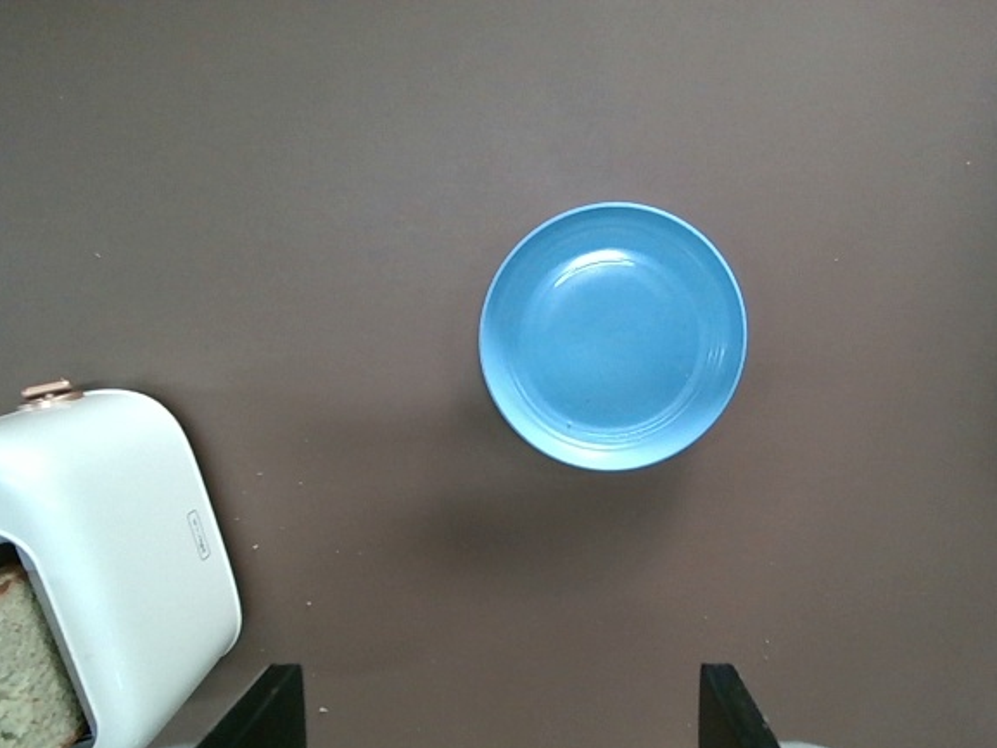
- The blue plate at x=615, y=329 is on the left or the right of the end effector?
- Confirmed: right.
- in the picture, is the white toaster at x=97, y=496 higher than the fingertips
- Yes.
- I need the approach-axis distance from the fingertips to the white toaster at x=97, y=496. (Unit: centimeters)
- About 23.5 cm along the axis.
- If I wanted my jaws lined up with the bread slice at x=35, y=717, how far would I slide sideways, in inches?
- Around 10.8 in left.
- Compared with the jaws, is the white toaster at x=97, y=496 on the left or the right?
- The white toaster at x=97, y=496? left.
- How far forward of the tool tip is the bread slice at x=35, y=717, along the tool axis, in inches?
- I'd say 7.7 in.
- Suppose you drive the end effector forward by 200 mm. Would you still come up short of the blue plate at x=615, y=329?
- Yes.
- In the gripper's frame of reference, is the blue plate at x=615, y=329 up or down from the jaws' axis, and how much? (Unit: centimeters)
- Move 10.2 cm up.
